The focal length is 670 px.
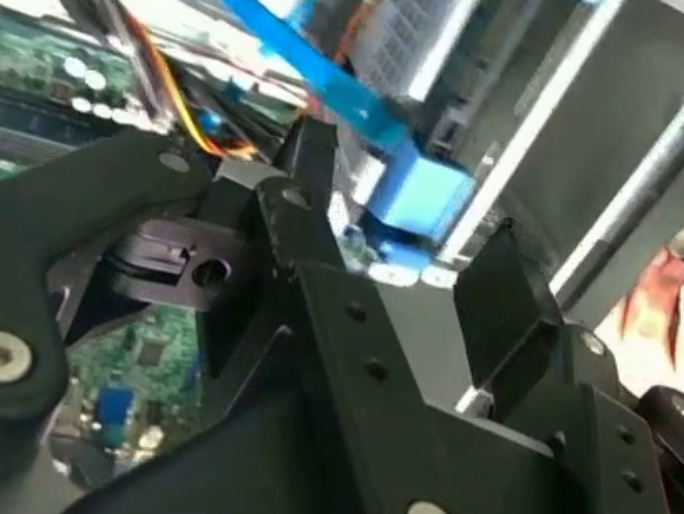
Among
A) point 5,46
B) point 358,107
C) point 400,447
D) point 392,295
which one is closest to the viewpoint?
point 400,447

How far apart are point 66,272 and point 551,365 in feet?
0.251

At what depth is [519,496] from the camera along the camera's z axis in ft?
0.264

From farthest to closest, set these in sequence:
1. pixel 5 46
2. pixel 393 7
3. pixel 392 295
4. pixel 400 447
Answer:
pixel 392 295 → pixel 5 46 → pixel 393 7 → pixel 400 447

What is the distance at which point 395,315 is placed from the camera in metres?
0.378

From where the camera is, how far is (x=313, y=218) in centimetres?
11.1

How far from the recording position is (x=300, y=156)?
139 mm

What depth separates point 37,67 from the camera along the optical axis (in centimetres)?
30.5

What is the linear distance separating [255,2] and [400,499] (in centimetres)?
13.6

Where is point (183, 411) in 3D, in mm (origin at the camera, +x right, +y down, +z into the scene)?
(-109, 105, 461)

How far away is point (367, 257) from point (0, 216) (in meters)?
0.162

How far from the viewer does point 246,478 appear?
68 mm

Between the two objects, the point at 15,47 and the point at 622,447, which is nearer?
the point at 622,447

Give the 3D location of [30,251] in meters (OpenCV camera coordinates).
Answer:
(-0.036, -0.001, 0.077)

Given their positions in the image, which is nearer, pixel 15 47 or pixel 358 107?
pixel 358 107

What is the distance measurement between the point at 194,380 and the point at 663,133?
0.335 m

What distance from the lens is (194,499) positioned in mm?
64

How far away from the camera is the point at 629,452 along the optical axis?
87 millimetres

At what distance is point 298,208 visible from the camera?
11.1 cm

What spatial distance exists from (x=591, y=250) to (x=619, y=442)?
0.504 ft

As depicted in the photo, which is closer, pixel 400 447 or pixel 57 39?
pixel 400 447

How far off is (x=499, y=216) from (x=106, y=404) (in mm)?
285

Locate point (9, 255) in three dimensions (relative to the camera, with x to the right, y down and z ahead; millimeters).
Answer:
(-37, 0, 75)
